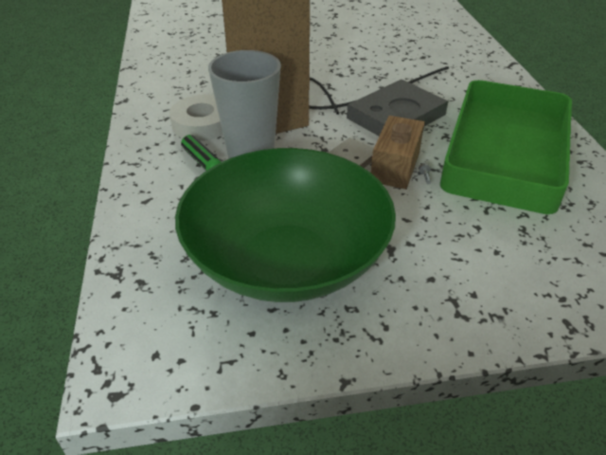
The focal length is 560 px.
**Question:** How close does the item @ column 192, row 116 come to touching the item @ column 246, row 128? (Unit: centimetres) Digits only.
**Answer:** 3

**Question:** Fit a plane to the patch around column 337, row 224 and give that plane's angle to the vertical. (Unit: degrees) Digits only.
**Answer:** 55

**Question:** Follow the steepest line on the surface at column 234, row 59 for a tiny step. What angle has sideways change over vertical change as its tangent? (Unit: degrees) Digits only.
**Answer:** 6

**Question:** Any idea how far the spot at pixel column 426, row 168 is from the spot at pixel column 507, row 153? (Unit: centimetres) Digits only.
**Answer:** 10

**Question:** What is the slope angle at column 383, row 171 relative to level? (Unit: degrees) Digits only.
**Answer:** 90

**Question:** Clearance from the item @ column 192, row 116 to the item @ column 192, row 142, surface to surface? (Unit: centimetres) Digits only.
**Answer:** 1

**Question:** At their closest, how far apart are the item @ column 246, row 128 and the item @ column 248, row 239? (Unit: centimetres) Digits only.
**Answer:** 4

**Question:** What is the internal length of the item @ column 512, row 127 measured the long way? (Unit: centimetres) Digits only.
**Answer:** 19

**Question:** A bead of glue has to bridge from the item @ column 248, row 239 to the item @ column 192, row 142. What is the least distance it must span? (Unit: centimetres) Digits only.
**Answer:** 3

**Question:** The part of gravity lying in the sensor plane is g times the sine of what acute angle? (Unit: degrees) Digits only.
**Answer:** 48

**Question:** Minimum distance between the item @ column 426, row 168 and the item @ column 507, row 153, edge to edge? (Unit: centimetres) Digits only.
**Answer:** 1

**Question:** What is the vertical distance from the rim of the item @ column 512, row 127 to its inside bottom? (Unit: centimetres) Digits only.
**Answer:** 3

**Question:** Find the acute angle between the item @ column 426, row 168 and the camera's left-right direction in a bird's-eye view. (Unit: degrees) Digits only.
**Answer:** 89

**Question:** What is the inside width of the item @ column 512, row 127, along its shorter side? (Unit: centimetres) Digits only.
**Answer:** 11

